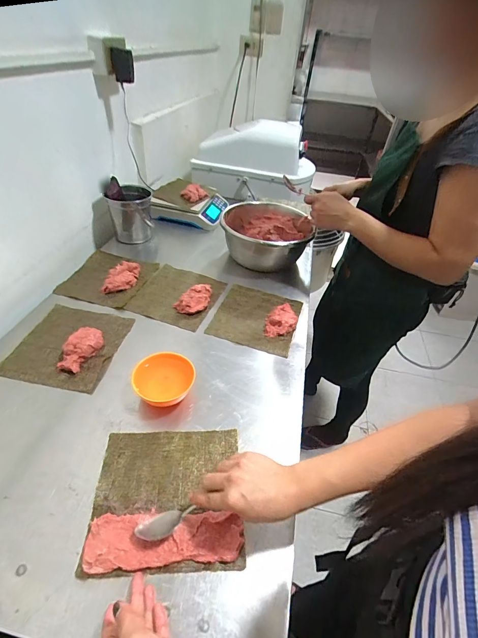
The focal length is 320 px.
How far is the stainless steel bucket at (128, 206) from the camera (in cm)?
95.4
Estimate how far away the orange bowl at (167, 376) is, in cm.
56.4
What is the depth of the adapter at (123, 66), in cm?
85.2
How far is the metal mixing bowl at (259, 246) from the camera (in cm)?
93.9
